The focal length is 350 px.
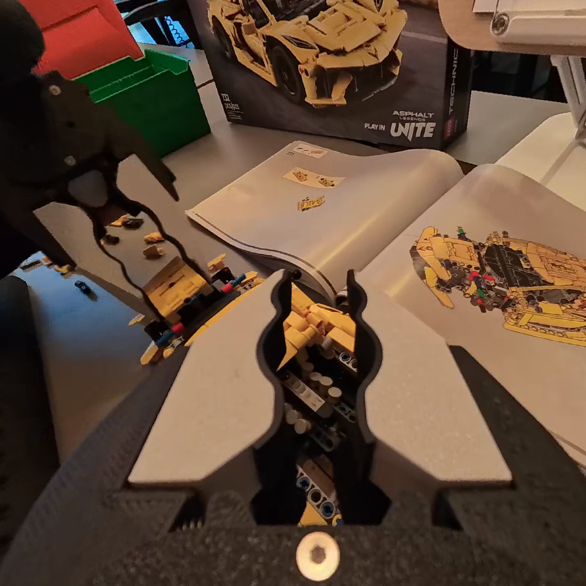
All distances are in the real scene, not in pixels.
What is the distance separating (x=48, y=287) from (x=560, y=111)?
618 mm

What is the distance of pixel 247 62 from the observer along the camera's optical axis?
20.24 inches

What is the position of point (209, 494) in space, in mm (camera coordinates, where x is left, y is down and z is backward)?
(14, 36, -62)

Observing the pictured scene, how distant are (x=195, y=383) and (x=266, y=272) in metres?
0.262

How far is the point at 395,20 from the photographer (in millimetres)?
349

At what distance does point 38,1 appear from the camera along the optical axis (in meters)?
0.865

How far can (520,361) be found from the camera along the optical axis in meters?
0.213

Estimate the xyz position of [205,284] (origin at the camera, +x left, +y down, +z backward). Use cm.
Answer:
(6.4, -0.5, -27.4)

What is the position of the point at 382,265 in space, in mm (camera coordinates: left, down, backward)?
(-69, -20, -267)

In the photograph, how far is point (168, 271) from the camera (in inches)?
11.70

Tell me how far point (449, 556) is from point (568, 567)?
0.019m

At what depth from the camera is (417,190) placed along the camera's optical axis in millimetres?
321

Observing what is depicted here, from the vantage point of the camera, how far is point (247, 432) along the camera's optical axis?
2.79 inches

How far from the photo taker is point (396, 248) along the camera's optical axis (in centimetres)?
27.5

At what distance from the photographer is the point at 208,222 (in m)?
0.422
